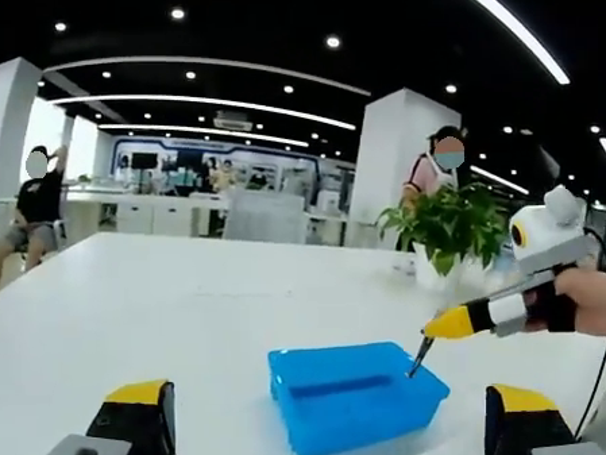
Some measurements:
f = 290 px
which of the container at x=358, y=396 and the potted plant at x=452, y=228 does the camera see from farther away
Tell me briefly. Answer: Looks like the potted plant.
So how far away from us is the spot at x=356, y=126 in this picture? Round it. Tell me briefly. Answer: The camera is 4.8 metres from the spot at x=356, y=126.
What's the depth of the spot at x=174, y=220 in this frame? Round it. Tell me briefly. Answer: Its depth is about 2.5 metres.
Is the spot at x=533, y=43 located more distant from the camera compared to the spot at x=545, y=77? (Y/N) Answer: N
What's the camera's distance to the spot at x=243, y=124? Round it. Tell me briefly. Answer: About 4.8 metres from the camera.
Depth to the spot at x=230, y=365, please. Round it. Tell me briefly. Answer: I'd estimate 0.3 metres.
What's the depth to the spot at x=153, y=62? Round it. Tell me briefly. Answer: Depth: 3.1 metres.
